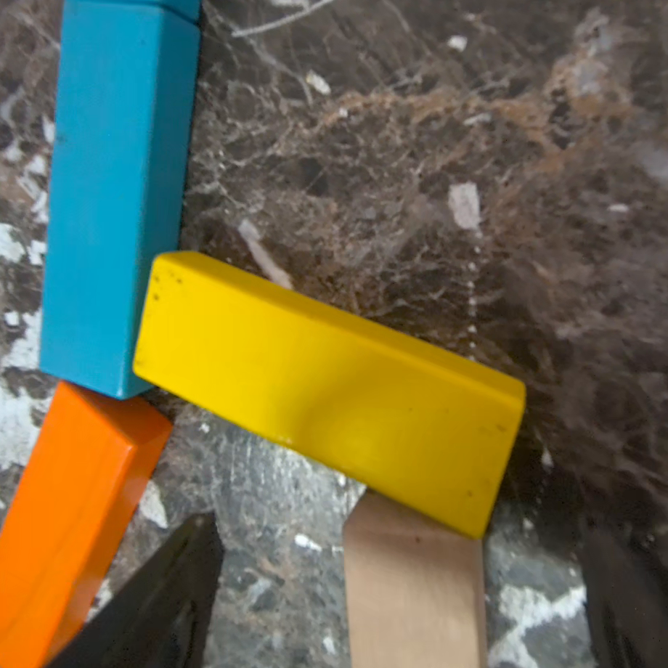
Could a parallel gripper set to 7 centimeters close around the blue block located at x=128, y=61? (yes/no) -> Yes
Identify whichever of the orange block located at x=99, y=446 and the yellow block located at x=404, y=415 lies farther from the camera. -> The orange block
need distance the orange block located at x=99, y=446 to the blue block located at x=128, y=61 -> 9.0 centimeters
